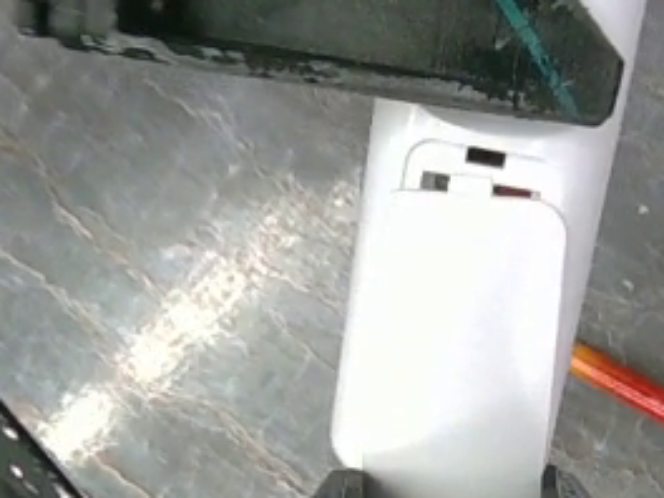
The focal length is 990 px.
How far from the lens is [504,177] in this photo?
17.2 cm

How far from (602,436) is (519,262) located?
0.21 m

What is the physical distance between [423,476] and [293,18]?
7.7 centimetres

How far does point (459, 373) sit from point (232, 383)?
22.3 cm

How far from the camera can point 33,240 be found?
375 millimetres

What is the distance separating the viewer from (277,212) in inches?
14.07

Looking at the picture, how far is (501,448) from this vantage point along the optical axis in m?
0.14

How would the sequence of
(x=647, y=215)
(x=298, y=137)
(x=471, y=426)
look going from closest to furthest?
(x=471, y=426) < (x=647, y=215) < (x=298, y=137)

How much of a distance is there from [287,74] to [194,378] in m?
0.22

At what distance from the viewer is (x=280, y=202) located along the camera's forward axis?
357mm

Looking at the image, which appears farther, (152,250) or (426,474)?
(152,250)

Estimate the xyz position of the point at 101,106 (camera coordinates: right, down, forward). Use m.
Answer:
(-0.081, -0.049, 0.374)

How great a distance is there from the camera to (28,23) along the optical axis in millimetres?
166

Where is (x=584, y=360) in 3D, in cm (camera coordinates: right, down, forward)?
(8.5, 3.7, 32.3)

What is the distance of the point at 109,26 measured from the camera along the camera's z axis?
0.514 ft

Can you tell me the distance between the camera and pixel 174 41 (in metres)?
0.16

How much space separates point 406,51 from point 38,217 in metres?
0.24

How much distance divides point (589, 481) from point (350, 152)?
0.14 meters

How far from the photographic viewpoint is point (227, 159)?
36.3 centimetres

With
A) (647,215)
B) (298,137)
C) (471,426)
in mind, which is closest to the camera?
(471,426)

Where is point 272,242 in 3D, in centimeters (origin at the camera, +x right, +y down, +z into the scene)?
(-2.0, -0.2, 35.7)

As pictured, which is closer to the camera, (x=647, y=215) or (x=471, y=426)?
(x=471, y=426)
